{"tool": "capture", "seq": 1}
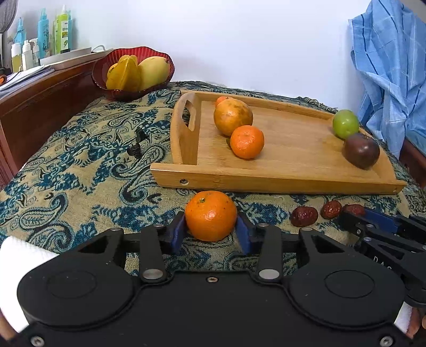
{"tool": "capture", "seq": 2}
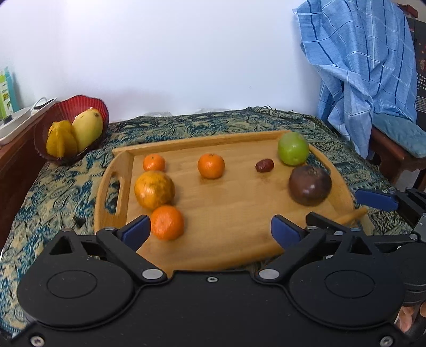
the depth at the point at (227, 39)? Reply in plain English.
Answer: From the lens, the point at (227, 39) is about 54.0cm away.
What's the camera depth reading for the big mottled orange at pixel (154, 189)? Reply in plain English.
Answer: The estimated depth of the big mottled orange at pixel (154, 189) from the camera is 23.1cm.
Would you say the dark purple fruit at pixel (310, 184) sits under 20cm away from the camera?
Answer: Nope.
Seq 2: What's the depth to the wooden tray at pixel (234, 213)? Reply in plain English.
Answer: The wooden tray at pixel (234, 213) is at a depth of 25.6cm.
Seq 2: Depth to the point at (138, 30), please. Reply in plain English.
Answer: Measured from the camera, the point at (138, 30) is 46.8cm away.
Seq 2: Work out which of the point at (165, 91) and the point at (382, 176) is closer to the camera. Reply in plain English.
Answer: Depth-wise, of the point at (165, 91) and the point at (382, 176), the nearer is the point at (382, 176).
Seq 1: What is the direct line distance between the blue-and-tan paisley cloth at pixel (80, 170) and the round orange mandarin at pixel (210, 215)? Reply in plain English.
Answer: The vector from the blue-and-tan paisley cloth at pixel (80, 170) to the round orange mandarin at pixel (210, 215) has a length of 17.4cm.
